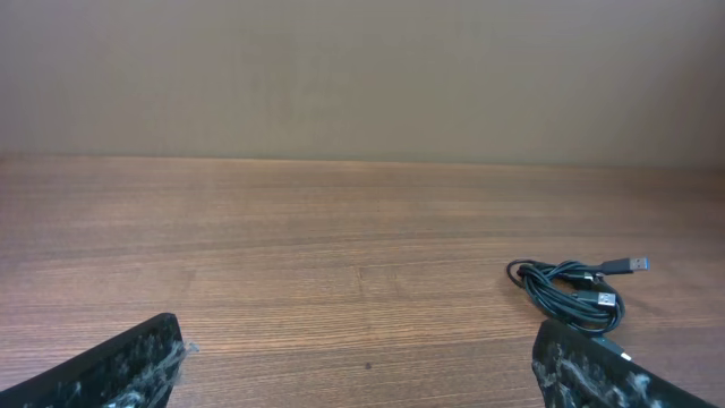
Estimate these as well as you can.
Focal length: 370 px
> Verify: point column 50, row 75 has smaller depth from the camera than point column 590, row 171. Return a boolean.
True
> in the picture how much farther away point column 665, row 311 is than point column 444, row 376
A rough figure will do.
87 mm.
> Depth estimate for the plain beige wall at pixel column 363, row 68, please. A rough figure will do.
566 mm.
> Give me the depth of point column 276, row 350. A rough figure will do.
290 mm.
